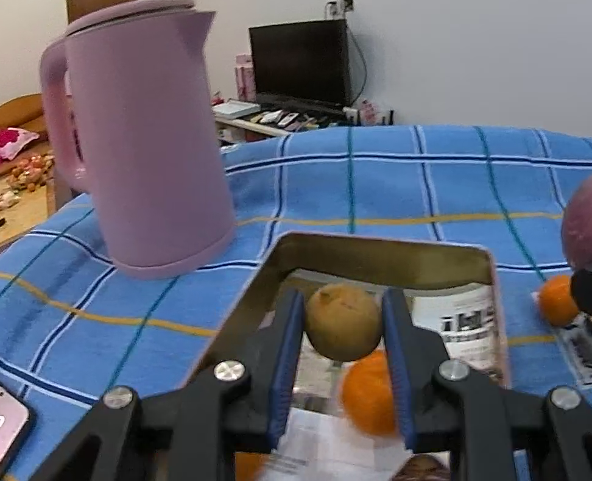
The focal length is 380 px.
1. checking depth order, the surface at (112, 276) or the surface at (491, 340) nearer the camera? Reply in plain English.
The surface at (491, 340) is closer to the camera.
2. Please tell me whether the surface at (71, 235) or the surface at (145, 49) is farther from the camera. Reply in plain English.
My answer is the surface at (71, 235).
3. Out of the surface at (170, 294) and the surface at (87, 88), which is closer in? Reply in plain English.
Closer: the surface at (87, 88)
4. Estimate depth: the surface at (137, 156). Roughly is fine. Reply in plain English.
27 cm from the camera.
